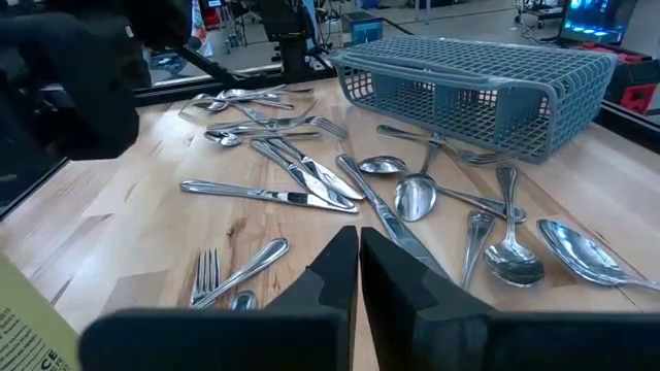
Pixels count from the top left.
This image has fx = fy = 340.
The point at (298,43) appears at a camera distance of 664 mm.
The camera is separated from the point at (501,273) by 241 mm.
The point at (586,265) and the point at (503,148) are 175 mm apart.
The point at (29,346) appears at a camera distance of 182 mm.
